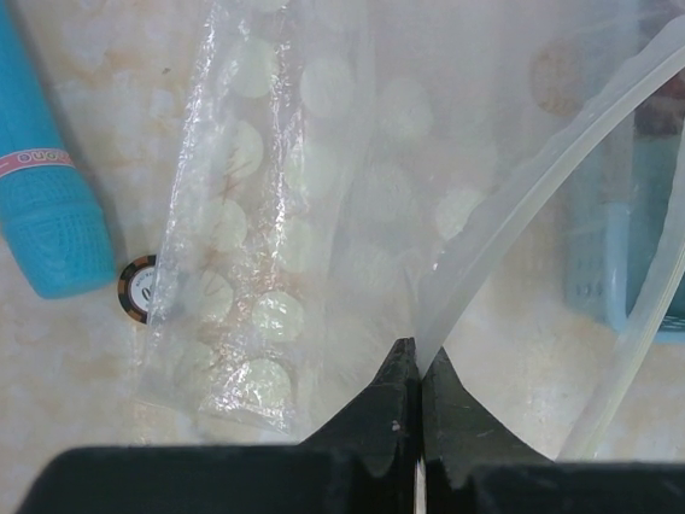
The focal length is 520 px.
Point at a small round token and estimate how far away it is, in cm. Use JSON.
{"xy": [138, 274], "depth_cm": 29.3}
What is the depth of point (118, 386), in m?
0.29
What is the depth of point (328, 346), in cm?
31.7
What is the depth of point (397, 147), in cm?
32.2
